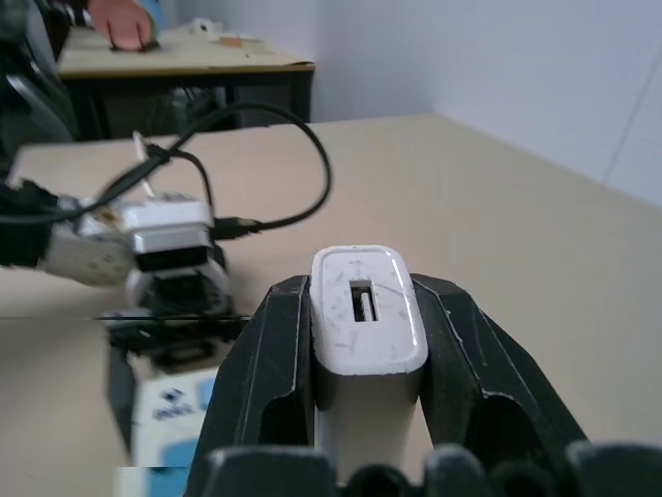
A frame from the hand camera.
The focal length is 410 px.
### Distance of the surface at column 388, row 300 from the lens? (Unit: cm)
8.4 centimeters or so.

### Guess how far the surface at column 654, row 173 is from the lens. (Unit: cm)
The depth is 58.6 centimeters.

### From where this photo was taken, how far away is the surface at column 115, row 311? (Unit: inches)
Its depth is about 13.2 inches.

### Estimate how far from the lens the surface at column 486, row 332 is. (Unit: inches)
Estimated at 2.7 inches.

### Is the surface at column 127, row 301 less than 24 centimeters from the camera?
No.

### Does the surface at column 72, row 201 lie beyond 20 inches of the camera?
No.

